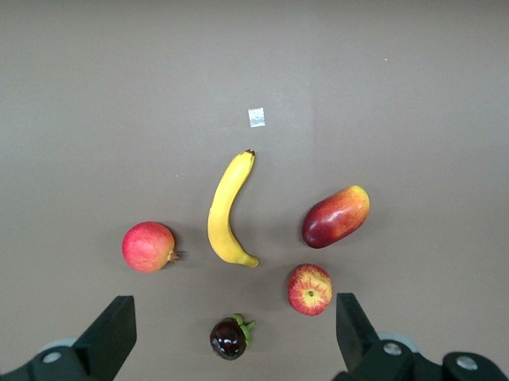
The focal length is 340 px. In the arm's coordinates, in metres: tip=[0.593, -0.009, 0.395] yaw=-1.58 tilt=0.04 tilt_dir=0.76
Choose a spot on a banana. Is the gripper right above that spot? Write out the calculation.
Banana: pixel (220, 214)
Spot straight below the gripper: (260, 196)
Offset right in the image ≈ -0.062 m
Offset up in the image ≈ -0.024 m
Image right, in the arm's axes = (cos(yaw), sin(yaw)) = (cos(-1.58), sin(-1.58)) = (-0.009, -1.000)
Image up, in the arm's axes = (-sin(yaw), cos(yaw)) = (1.000, -0.009)
Move = offset right × image right + offset up × image up = -0.062 × (-0.009, -1.000) + (-0.024) × (1.000, -0.009) = (-0.023, 0.062) m
New position = tip + move = (0.593, -0.009) + (-0.023, 0.062) = (0.570, 0.053) m
Length of the move = √((-0.023)² + 0.062²) = 0.066 m
Lined up (within 0.02 m)? 0.066 ≥ 0.02, so no
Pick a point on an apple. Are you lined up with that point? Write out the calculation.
Apple: pixel (310, 289)
Spot straight below the gripper: (260, 196)
Offset right in the image ≈ 0.073 m
Offset up in the image ≈ -0.132 m
Image right, in the arm's axes = (cos(yaw), sin(yaw)) = (cos(-1.58), sin(-1.58)) = (-0.009, -1.000)
Image up, in the arm's axes = (-sin(yaw), cos(yaw)) = (1.000, -0.009)
Move = offset right × image right + offset up × image up = 0.073 × (-0.009, -1.000) + (-0.132) × (1.000, -0.009) = (-0.133, -0.072) m
New position = tip + move = (0.593, -0.009) + (-0.133, -0.072) = (0.460, -0.081) m
Length of the move = √((-0.133)² + (-0.072)²) = 0.151 m
Lined up (within 0.02 m)? 0.151 ≥ 0.02, so no
